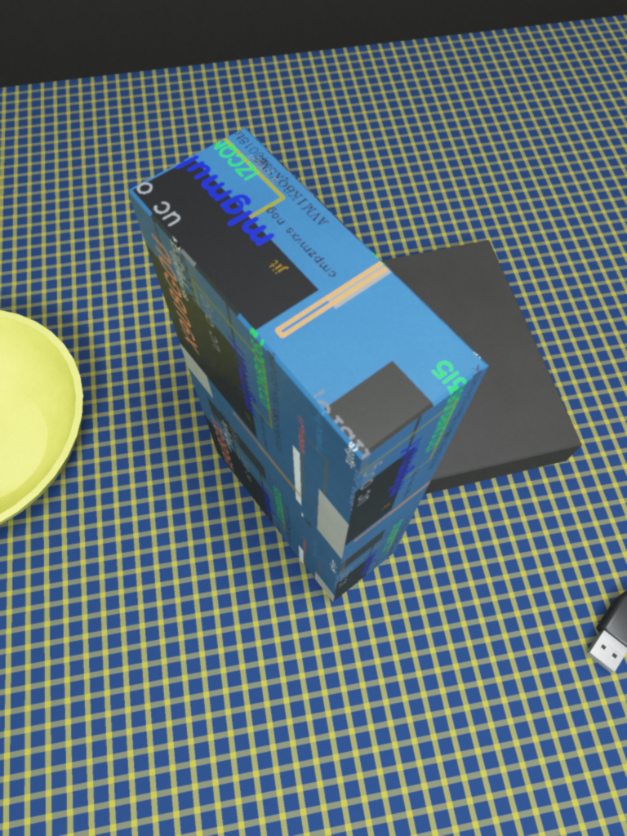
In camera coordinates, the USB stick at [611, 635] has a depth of 28 centimeters.
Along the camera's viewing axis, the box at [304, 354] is 14 centimeters out.
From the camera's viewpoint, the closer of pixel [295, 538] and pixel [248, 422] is pixel [248, 422].
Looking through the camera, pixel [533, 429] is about 30 centimeters away.
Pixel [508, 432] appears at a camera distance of 30 centimeters.
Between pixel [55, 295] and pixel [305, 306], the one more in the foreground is pixel [305, 306].
